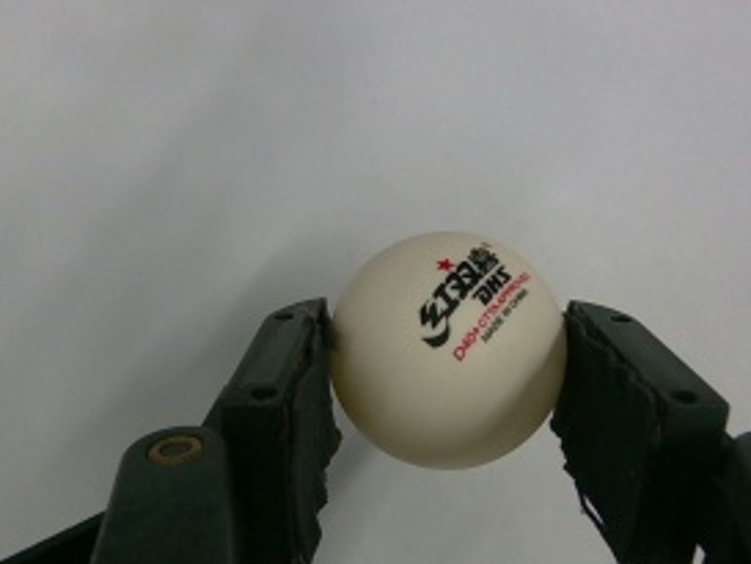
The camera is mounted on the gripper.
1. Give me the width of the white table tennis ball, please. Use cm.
3.7 centimeters
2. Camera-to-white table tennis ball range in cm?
9.0 centimeters
